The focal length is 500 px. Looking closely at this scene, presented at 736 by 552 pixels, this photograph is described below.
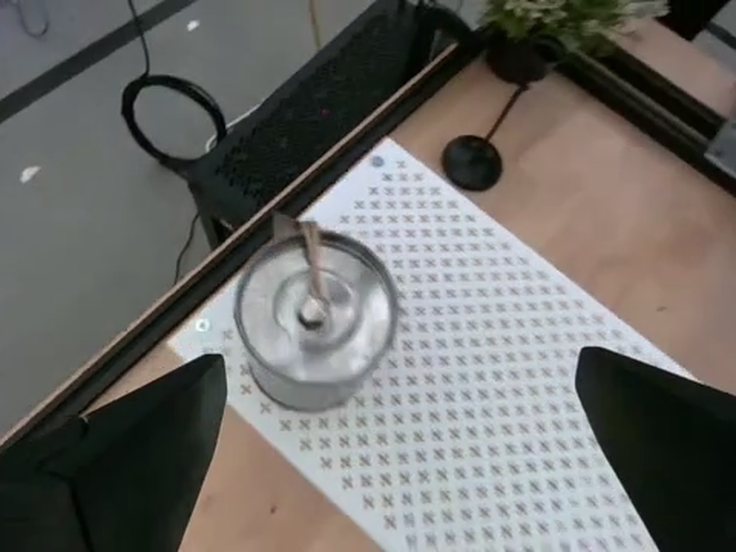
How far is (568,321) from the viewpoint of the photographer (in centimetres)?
33.8

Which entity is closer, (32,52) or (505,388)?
(505,388)

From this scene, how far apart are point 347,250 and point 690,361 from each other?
43.2 centimetres

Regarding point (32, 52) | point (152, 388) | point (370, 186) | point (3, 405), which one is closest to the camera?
point (152, 388)

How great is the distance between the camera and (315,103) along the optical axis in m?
0.931

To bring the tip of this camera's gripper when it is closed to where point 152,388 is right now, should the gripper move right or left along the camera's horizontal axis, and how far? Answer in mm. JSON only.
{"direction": "left", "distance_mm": 44}

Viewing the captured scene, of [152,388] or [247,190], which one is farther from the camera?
[247,190]

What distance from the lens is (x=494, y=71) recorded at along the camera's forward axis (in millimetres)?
606

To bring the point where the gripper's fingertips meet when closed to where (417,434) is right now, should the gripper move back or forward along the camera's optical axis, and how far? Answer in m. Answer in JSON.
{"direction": "forward", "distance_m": 0.186}

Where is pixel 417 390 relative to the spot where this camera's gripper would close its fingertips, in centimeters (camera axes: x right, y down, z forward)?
(2.4, 5.0, 19.6)

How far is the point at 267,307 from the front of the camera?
220 millimetres

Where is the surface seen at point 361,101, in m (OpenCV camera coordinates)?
(-0.014, -0.331, 0.947)

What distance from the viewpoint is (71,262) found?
1.323 m

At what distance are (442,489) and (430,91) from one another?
447 mm

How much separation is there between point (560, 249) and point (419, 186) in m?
0.234

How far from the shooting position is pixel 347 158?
1.698 ft

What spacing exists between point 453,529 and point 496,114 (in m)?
0.463

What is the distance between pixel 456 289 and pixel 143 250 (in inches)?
48.61

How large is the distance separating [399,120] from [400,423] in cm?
36.7

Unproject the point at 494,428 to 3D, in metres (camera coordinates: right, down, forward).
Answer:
(0.077, 0.093, 0.303)

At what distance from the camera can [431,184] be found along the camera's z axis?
0.365 metres

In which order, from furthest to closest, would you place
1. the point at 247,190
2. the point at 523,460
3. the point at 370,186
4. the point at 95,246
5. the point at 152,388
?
the point at 95,246 > the point at 247,190 > the point at 370,186 > the point at 523,460 > the point at 152,388

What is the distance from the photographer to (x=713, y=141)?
0.588 metres

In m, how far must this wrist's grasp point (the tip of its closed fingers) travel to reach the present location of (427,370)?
0.208

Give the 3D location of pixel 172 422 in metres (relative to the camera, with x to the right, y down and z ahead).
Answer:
(-0.033, 0.024, 0.081)

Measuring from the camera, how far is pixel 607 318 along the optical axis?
0.342 metres
